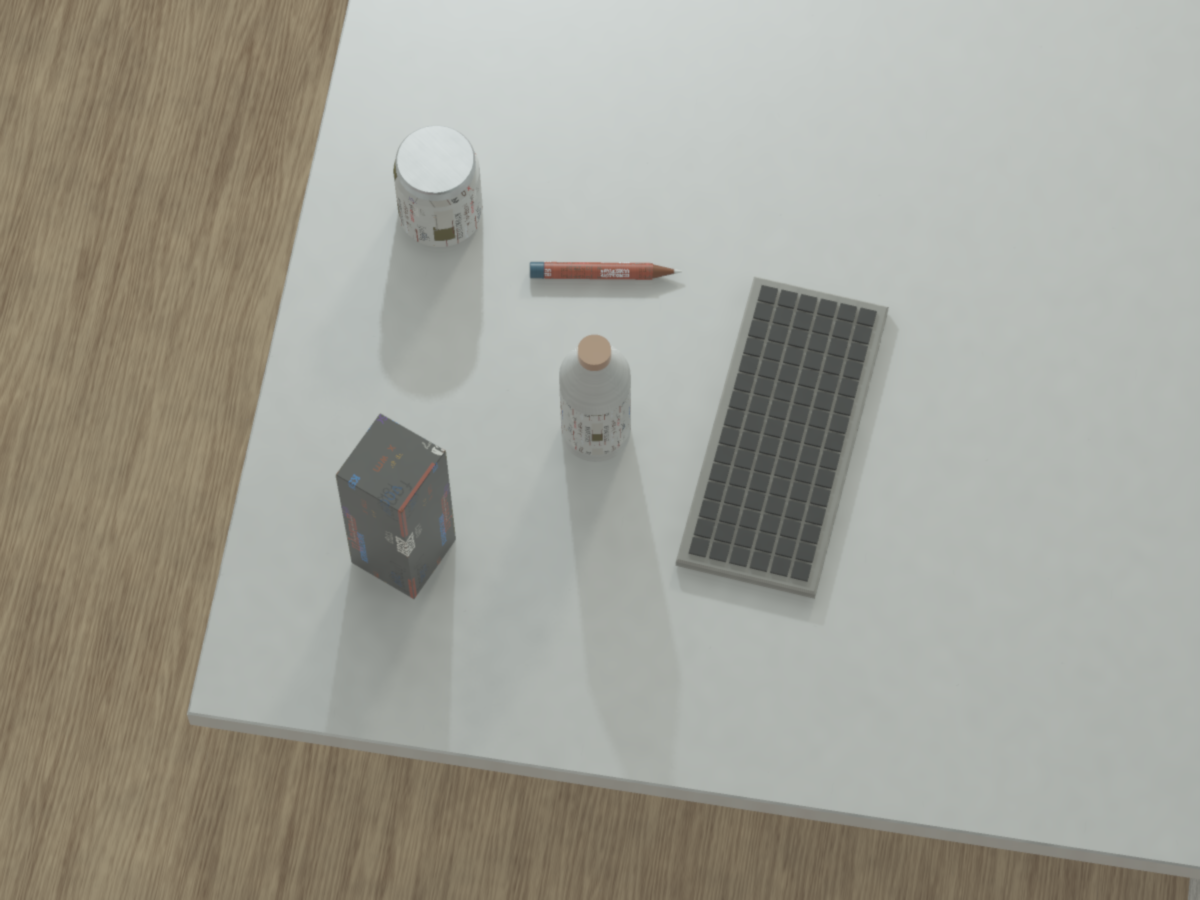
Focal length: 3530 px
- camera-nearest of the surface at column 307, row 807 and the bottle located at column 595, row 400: the bottle located at column 595, row 400
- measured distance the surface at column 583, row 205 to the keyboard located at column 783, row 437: 0.31 metres
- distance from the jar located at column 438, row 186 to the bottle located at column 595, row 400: 0.27 metres
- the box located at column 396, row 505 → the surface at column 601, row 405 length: 0.23 metres
